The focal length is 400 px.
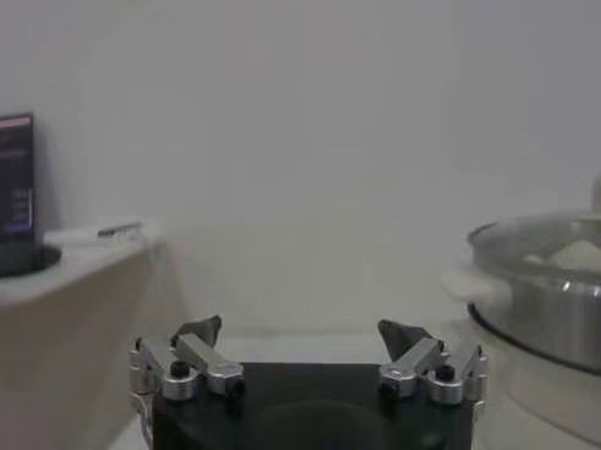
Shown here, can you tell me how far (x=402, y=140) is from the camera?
0.677m

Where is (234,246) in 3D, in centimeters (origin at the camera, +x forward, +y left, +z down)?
(74.1, 12.3, 4.0)

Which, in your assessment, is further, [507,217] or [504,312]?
[507,217]

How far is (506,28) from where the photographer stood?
61.8 centimetres

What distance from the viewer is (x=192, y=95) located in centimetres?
71.2

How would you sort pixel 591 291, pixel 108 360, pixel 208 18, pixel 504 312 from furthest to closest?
1. pixel 108 360
2. pixel 208 18
3. pixel 504 312
4. pixel 591 291

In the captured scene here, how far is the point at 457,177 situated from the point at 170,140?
506mm

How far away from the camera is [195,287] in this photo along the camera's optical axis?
76.4 centimetres

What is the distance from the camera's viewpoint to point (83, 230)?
73.6cm

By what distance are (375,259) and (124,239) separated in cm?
43.2

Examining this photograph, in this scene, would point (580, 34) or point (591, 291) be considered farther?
point (580, 34)

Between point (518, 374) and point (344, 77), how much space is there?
0.510 m

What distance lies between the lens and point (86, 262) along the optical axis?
1.784 ft

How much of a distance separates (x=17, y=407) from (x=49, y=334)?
21.1 centimetres

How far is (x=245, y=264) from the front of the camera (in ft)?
2.439

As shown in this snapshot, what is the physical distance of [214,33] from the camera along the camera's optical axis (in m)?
0.690

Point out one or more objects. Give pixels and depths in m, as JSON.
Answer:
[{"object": "covered pot", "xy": [578, 312], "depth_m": 0.287}]

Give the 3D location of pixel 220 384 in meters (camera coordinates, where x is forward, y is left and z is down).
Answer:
(0.151, 0.030, 0.060)
